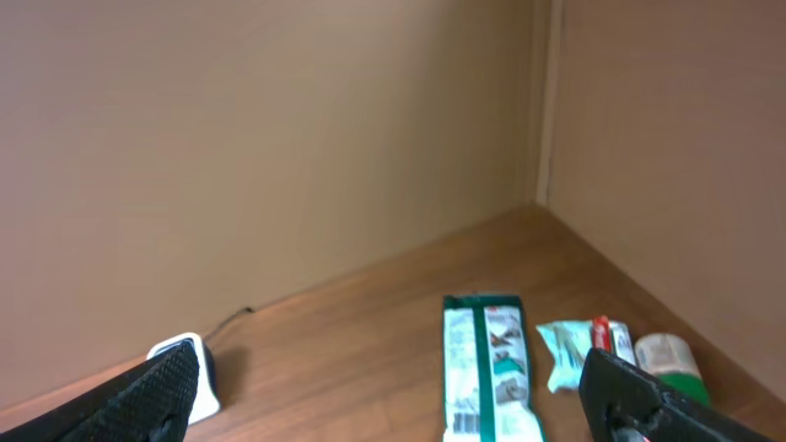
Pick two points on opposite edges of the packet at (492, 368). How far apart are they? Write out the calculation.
Actual size ≈ 12.8 cm
Opposite edges: (445, 368), (529, 368)
Apparent size = 529 − 445 = 84 px
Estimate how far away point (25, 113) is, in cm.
50.6
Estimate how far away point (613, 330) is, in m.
0.60
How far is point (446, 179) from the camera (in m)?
0.81
